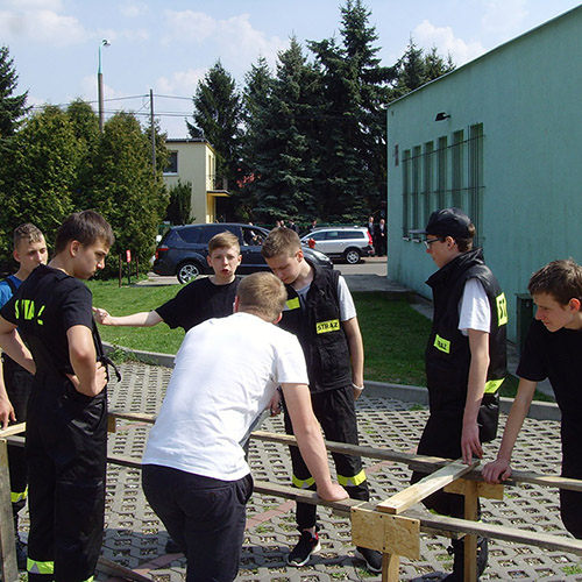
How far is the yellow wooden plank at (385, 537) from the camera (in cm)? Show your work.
Opposite edges: (351, 526), (420, 540)
Actual size ≈ 26.4 cm
Size in pixels = √((420 − 351)² + (540 − 526)²) = 70 px
Focal length ≈ 760 px
Depth = focal length × actual size / size in pixels = 760 × 26.4 / 70 = 286.6 cm
